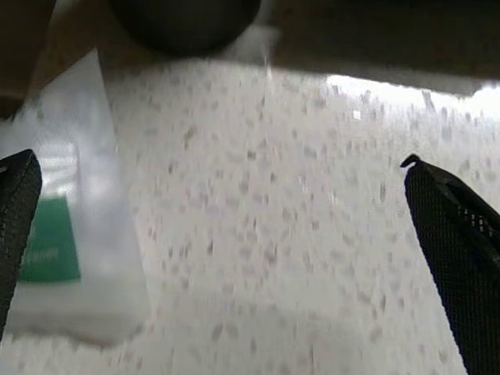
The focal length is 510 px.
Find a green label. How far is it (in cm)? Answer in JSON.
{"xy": [48, 266], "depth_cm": 15.4}
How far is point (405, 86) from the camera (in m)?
0.18
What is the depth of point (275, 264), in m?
0.17
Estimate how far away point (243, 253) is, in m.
0.17
